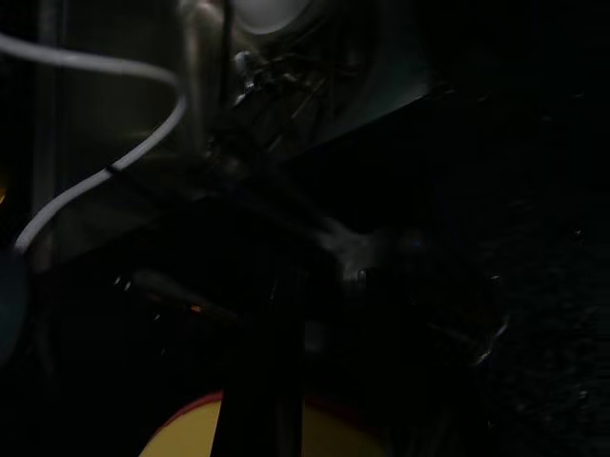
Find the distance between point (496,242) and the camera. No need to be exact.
Approximately 139 millimeters
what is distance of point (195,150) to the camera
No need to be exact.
Approximately 549 millimeters
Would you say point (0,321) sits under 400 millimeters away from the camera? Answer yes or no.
Yes
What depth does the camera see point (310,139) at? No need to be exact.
Approximately 473 millimeters
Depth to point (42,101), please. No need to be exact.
Approximately 411 millimeters
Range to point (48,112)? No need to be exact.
Approximately 408 millimeters
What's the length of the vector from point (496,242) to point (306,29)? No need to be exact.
Approximately 459 millimeters
